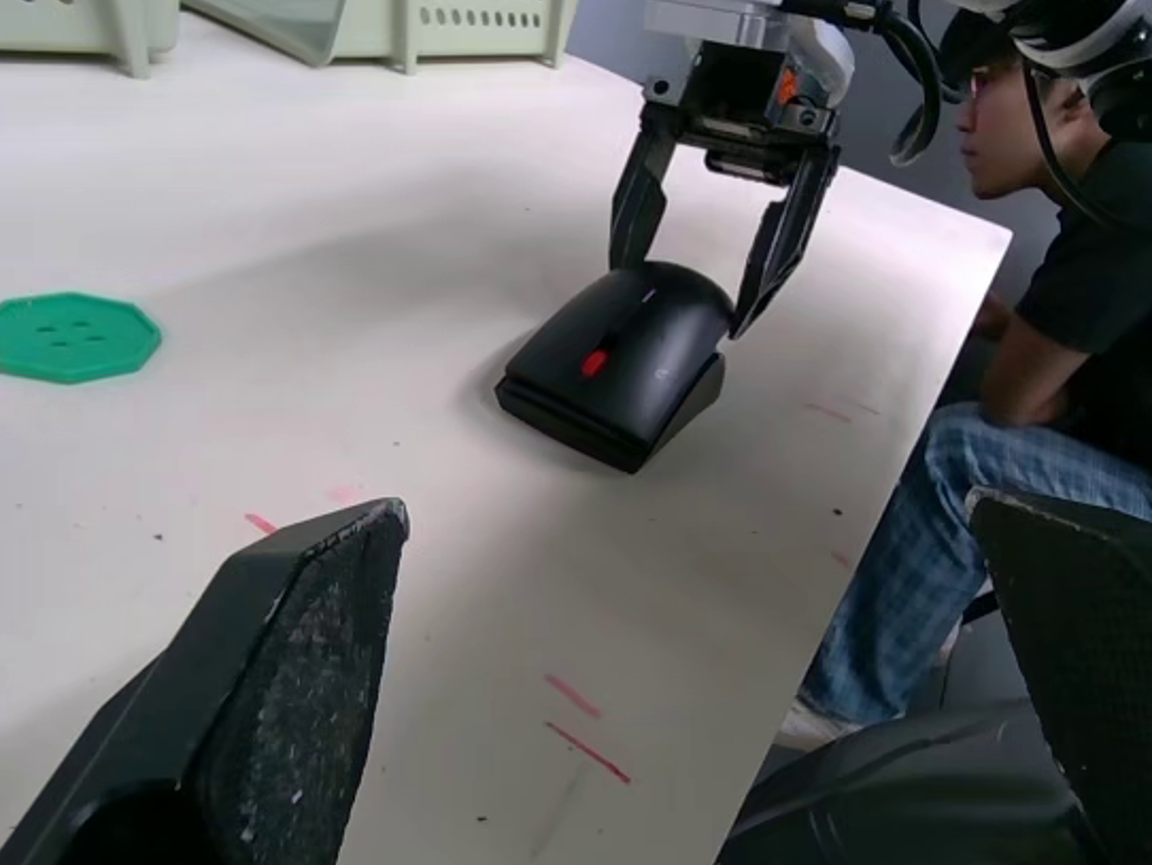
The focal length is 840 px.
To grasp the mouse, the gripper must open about 0.060 m.
